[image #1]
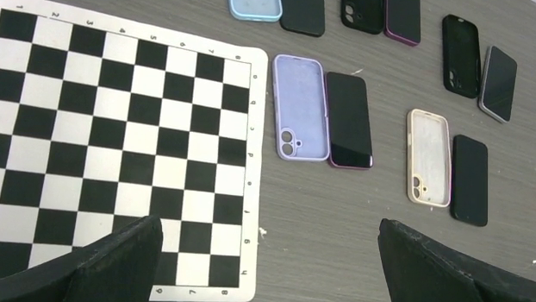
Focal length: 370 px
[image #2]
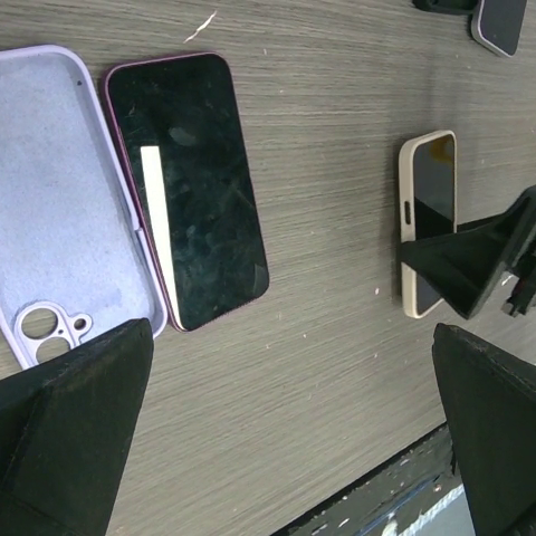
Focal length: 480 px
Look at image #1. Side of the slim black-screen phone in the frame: right.
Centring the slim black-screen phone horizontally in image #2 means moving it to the right.
